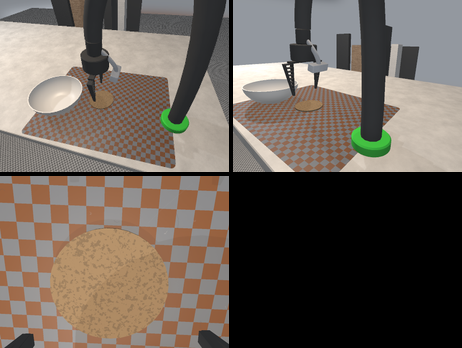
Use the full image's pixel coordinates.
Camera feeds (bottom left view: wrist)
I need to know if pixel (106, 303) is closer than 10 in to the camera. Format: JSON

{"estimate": true}

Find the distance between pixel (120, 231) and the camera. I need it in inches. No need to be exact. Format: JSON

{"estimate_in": 5}

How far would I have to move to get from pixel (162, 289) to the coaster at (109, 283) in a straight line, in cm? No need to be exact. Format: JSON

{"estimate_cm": 4}

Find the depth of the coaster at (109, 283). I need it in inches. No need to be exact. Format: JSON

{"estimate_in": 6}

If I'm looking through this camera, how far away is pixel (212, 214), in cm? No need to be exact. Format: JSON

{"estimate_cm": 13}

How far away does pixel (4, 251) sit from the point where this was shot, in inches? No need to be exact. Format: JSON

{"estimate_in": 6}

